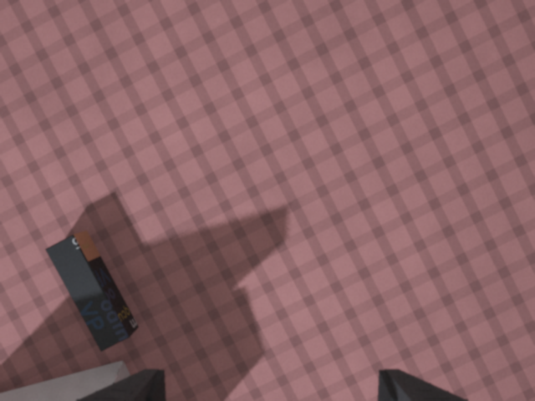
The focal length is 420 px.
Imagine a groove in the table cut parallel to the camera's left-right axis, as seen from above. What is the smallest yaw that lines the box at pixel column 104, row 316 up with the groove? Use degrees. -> 63 deg
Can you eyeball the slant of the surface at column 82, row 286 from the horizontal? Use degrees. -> 0 deg
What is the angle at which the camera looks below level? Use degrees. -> 86 deg
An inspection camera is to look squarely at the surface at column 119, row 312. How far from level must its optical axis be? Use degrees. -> 1 deg
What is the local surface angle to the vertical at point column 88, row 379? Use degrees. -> 16 deg
